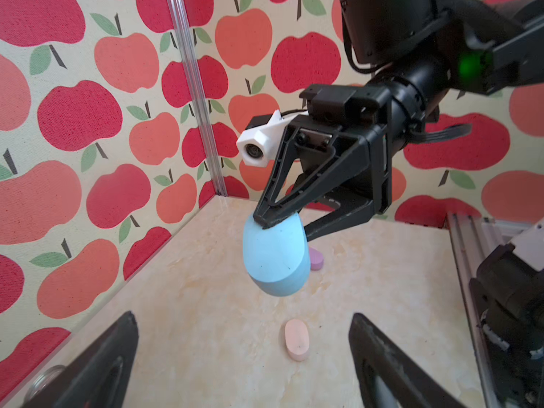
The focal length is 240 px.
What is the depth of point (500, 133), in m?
0.515
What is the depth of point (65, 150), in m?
0.546
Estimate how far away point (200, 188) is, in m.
0.926
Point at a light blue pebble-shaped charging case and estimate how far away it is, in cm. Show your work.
Pixel: (275, 248)
Edge pixels: (243, 256), (309, 254)
Apparent size = √((309 - 243)² + (256 - 254)²) = 66 px
Real size ≈ 3.8 cm
Distance from the camera = focal length × real size / apparent size = 240 × 3.8 / 66 = 13.8 cm
